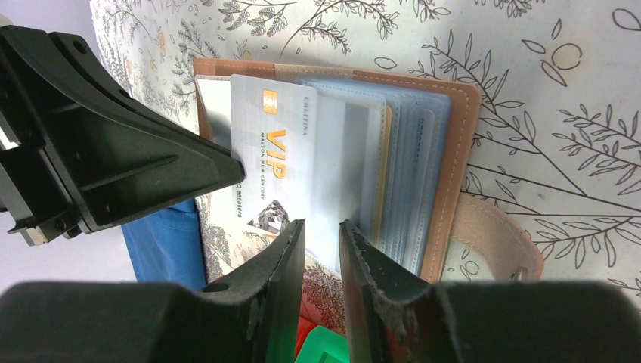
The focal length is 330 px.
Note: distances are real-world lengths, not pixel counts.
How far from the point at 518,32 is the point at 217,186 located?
0.503ft

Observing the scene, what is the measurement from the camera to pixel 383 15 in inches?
5.24

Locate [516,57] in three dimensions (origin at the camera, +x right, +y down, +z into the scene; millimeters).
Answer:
(62, -41, 104)

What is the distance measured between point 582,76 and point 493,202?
0.159ft

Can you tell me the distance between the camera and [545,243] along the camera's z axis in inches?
4.44

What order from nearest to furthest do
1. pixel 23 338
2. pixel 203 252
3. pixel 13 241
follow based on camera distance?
pixel 23 338 < pixel 203 252 < pixel 13 241

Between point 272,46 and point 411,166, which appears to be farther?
point 272,46

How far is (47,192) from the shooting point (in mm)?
159

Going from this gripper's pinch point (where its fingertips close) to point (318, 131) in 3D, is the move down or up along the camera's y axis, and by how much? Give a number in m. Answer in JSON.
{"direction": "up", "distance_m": 0.042}

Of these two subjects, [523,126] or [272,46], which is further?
[272,46]

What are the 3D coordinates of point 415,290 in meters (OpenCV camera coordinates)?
(0.020, 0.023, 0.071)

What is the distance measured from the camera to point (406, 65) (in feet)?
0.43

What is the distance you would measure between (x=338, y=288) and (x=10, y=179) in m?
0.17

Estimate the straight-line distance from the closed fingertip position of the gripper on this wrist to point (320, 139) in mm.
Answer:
39

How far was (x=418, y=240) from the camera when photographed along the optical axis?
0.458 feet

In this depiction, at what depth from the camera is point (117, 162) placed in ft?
0.56

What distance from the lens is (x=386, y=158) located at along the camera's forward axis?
128 mm

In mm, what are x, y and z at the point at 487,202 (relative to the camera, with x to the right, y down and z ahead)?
(62, 6, 124)

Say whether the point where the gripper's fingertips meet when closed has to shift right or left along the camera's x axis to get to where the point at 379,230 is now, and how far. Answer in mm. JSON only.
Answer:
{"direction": "right", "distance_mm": 25}

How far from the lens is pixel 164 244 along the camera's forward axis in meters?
0.36

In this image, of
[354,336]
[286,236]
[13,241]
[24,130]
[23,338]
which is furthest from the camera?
[13,241]

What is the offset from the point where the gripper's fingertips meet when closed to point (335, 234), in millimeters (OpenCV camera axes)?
(6, 5, 10)

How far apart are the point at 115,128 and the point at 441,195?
0.16m

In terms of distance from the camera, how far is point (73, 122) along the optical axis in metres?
0.16

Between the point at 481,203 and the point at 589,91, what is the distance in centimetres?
4.9

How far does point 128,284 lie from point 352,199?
11.6cm

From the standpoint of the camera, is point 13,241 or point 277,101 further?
point 13,241
